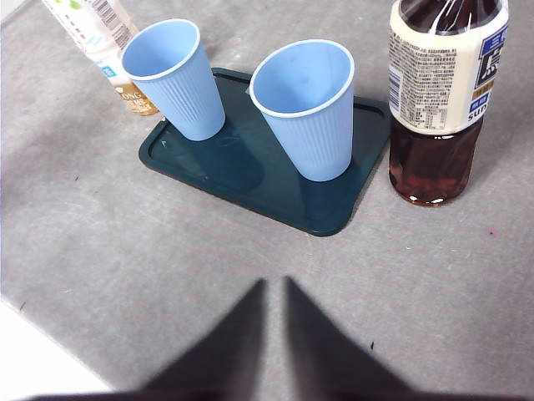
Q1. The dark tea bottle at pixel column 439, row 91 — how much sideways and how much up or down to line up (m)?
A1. 0.090 m right, 0.052 m up

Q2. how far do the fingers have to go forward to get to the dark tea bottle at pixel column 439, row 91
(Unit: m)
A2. about 0.110 m

